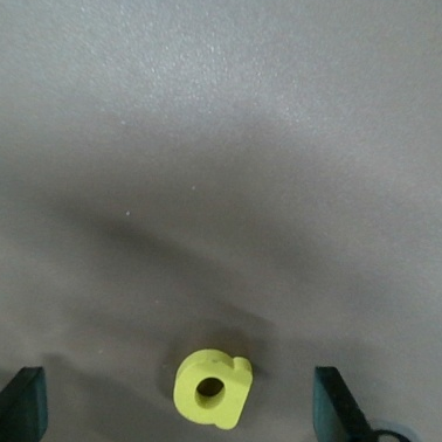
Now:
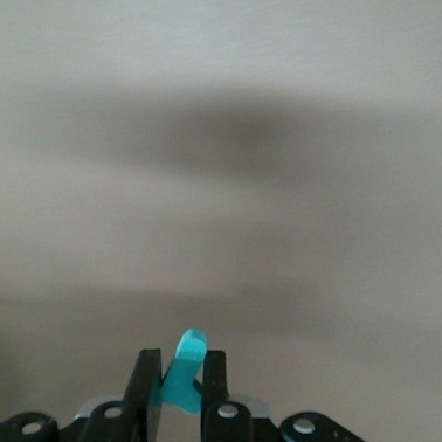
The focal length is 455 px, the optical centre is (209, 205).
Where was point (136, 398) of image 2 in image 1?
on the gripper
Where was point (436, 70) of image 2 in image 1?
[378, 63]
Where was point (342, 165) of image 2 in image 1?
[232, 141]
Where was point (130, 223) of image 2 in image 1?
out of view
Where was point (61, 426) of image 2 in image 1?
on the gripper
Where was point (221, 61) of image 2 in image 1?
out of view
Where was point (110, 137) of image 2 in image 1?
out of view
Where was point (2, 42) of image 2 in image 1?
out of view
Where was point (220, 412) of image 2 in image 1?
on the gripper
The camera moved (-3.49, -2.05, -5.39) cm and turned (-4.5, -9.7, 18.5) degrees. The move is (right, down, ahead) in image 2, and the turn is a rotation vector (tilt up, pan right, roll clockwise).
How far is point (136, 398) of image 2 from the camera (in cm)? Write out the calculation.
Same point in image 1: it moves with the camera, so can't triangulate
Estimated depth ≈ 12.7 cm
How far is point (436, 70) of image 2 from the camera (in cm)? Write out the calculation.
Same point in image 1: (378, 63)
Lens distortion: small
Without the rotation = (378, 63) rotated by (4.5, 9.7, -18.5) degrees = (411, -54)
Disparity in y = -54 - 70 = -124 px
Pixels from centre = -54 - 205 = -259 px
Depth = (focal length × move down - pixels from centre × move ahead) / disparity = (455 × (-2.05) - (-259) × (-5.39)) / (-124) = (-932.75 - 1396.01) / (-124) = -2328.76 / (-124) = 18.8 cm
